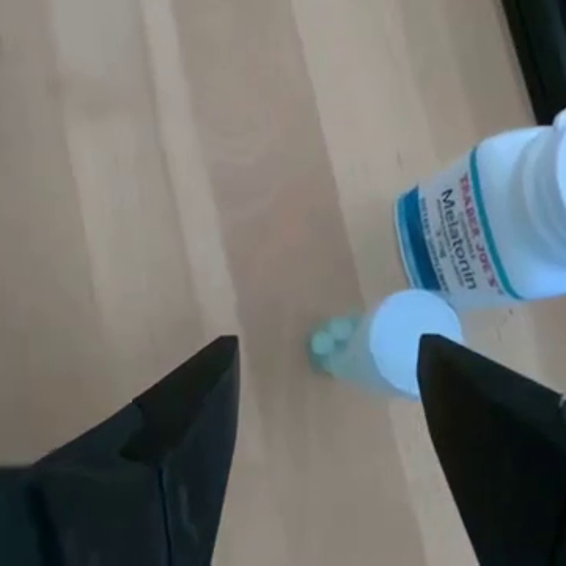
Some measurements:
<question>Which horizontal direction in the image must a gripper holding the small teal bottle @ (385, 346) go to deliver it to the white bottle @ (535, 213), left or right?</question>
<answer>right</answer>
<question>If the white bottle @ (535, 213) is tapped gently on its right side as the camera sees it, so it shifts a bit, are the small teal bottle @ (385, 346) and the white bottle @ (535, 213) further apart or closer together afterwards?</question>
<answer>closer together</answer>
<question>If objects in the photo were listed from top to bottom, which of the small teal bottle @ (385, 346) or the white bottle @ (535, 213) would come earlier?</question>
<answer>the white bottle</answer>
